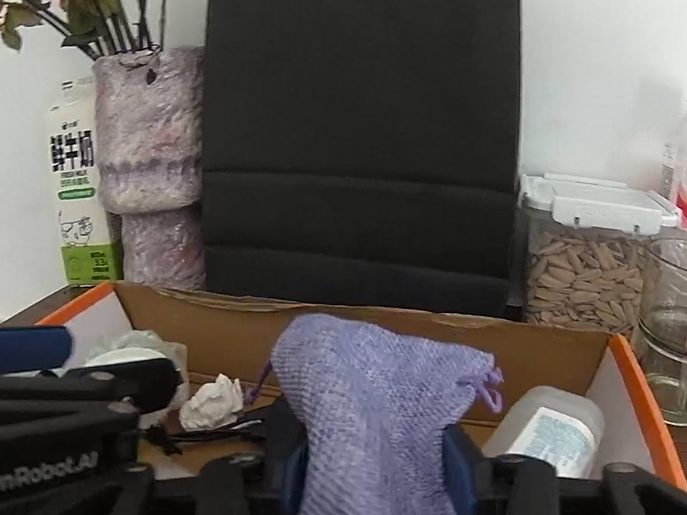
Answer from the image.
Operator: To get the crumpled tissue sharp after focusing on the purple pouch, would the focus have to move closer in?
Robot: no
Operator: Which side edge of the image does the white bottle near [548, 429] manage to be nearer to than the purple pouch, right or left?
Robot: right
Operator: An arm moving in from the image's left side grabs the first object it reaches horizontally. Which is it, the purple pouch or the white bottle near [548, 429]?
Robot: the purple pouch
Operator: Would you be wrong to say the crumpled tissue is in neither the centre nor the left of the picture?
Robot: yes
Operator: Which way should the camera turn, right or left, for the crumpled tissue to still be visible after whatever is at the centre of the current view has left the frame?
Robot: left
